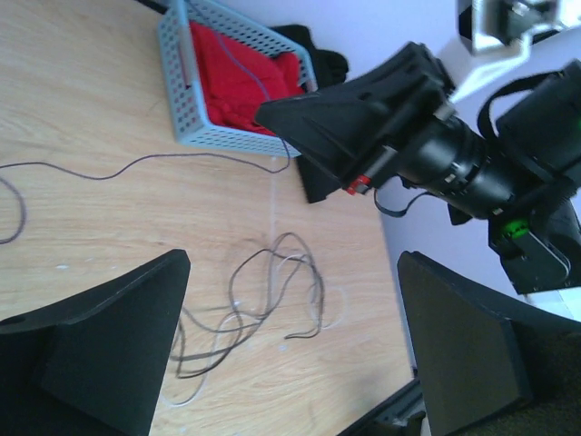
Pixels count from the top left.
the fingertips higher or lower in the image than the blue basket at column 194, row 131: lower
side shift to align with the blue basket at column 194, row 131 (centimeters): left: 12.2
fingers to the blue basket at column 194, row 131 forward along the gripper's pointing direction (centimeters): 31.1
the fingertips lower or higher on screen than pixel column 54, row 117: lower
